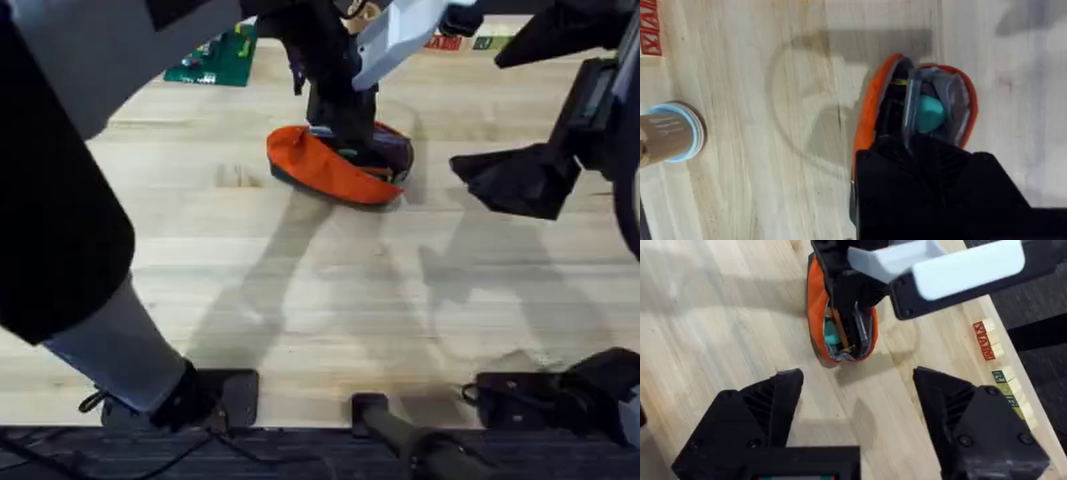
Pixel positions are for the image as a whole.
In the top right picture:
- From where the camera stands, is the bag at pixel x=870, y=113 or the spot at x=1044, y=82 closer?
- The bag at pixel x=870, y=113
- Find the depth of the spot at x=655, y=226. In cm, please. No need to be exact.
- 37 centimeters
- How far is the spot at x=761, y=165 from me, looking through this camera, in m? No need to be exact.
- 0.34 meters
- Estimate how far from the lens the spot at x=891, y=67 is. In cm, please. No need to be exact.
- 22 centimeters
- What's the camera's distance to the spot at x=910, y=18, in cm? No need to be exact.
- 29 centimeters
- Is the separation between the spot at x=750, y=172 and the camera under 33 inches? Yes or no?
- Yes
